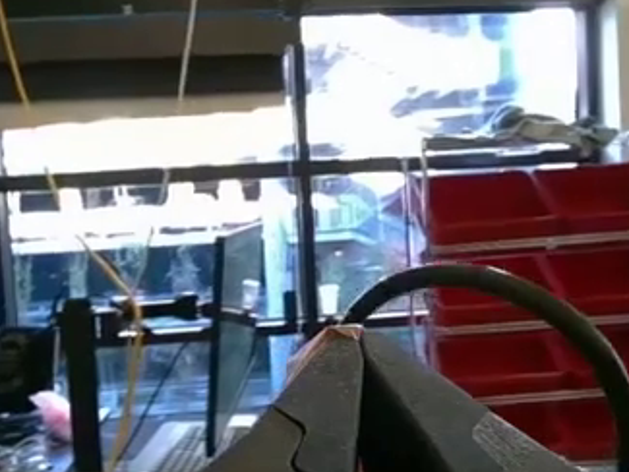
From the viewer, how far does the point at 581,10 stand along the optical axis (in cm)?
362.1

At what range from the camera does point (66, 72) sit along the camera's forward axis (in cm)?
316.8

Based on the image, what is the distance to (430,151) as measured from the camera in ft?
10.46

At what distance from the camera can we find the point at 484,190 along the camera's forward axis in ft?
10.39

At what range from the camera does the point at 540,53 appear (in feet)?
11.87

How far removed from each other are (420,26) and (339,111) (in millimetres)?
660

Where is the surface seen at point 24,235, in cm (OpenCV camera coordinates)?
(-149.8, -0.5, 316.3)

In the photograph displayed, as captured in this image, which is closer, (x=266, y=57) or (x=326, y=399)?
(x=326, y=399)

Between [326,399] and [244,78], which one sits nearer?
[326,399]

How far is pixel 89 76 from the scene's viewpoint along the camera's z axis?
319.1 centimetres

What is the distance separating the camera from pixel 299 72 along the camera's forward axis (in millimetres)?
3381

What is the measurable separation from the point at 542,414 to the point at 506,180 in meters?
1.14

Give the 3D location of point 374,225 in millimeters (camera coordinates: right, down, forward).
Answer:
(329, -58, 3505)

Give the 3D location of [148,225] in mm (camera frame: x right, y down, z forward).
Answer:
(-880, -56, 3274)

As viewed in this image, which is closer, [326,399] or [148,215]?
[326,399]

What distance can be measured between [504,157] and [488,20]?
0.85 m

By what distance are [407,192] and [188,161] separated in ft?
3.91

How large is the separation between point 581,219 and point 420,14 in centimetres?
140.5

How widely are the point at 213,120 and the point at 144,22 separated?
604 mm

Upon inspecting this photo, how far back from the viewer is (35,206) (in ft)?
10.40

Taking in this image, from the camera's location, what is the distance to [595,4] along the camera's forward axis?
357.0 centimetres
